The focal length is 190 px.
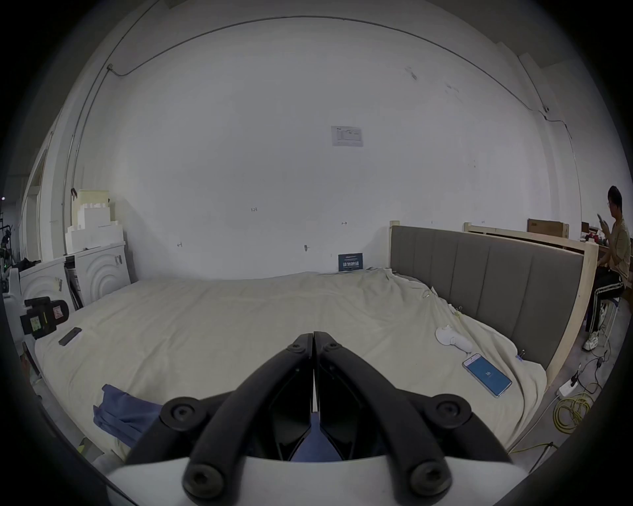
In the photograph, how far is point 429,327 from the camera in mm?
511

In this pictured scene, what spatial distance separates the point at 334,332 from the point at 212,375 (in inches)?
15.46

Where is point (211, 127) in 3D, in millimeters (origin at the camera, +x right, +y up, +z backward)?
(-808, 966, -1070)

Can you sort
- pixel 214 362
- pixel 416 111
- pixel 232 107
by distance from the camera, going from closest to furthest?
pixel 214 362 < pixel 232 107 < pixel 416 111

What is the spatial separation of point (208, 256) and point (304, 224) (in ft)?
2.48

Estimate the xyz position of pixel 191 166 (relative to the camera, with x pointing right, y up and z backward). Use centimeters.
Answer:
(-95.5, 66.1, -111.4)

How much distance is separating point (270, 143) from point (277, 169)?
0.21m

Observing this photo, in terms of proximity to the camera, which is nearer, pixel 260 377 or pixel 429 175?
pixel 260 377

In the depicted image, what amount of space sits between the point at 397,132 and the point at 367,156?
365 mm

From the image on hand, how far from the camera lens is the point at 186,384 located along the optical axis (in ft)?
1.04

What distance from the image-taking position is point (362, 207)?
1.27 meters

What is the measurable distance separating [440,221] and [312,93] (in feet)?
4.77

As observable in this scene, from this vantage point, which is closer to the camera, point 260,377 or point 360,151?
point 260,377

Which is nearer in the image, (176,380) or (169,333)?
(176,380)

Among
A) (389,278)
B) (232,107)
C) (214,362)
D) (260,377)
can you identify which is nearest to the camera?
(260,377)

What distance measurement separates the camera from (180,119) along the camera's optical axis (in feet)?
3.32

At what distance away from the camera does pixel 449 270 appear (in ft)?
2.05

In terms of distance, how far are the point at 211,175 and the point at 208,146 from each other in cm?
24.5

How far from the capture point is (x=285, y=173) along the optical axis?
1.19 meters

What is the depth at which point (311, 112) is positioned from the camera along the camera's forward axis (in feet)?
3.67

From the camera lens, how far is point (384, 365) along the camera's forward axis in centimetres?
40.6

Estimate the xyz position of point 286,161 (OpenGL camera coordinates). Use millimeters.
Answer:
(-207, 635, -1179)

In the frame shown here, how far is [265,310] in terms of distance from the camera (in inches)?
29.61
